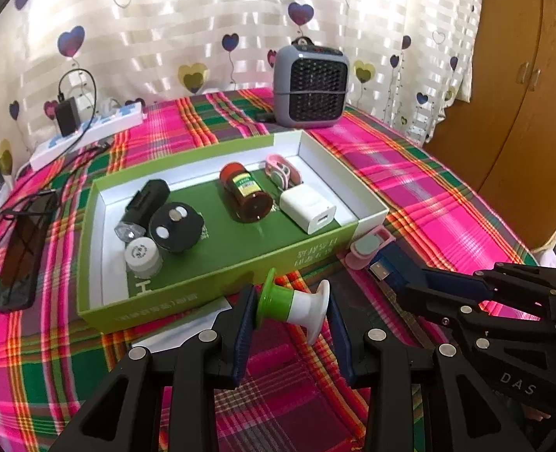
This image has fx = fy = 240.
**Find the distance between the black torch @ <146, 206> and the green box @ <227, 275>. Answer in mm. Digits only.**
104

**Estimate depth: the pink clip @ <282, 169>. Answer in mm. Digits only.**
242

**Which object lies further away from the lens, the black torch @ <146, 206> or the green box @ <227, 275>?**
black torch

